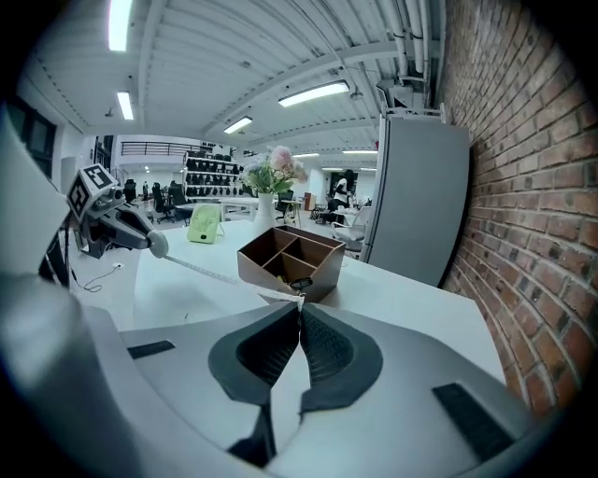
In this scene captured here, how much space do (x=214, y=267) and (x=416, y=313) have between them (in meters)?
0.522

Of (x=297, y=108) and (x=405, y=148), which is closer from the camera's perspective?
(x=405, y=148)

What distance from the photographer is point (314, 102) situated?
87.85 inches

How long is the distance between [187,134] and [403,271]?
5.589 m

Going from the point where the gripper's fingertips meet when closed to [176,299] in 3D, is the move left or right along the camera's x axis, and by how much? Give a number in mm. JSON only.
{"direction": "left", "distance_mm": 249}

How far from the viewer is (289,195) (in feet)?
13.423

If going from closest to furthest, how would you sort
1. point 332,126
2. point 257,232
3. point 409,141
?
1. point 257,232
2. point 409,141
3. point 332,126

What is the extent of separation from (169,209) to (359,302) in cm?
495.3

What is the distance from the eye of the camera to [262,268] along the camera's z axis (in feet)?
0.848

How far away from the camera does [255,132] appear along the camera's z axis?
375.9cm

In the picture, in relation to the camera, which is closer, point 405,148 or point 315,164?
point 405,148

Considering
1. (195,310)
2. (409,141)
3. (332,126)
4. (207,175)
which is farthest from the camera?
(207,175)

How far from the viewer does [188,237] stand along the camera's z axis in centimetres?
48.9

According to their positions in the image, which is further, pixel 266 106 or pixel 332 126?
pixel 332 126

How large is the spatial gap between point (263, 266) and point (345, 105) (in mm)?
3404

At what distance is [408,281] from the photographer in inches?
14.52

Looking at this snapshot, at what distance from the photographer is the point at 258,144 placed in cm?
426.8

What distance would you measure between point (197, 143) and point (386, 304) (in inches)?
236.72

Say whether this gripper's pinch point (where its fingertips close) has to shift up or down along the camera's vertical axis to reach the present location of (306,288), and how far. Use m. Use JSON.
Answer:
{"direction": "down", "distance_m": 0.036}

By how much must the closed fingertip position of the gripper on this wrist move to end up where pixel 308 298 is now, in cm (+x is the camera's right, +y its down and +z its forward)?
(2.1, 6.0, 13.0)

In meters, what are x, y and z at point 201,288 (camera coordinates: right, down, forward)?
(-0.222, 0.123, 0.268)

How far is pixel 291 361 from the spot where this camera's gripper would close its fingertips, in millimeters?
132

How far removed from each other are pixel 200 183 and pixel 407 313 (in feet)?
16.981

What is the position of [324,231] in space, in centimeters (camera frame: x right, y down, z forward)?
(60.7, -8.3, 357.8)

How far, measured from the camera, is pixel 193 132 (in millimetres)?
3096

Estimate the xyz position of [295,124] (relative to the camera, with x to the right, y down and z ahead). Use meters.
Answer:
(-0.139, -2.979, 3.288)

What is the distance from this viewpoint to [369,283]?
35.8 cm
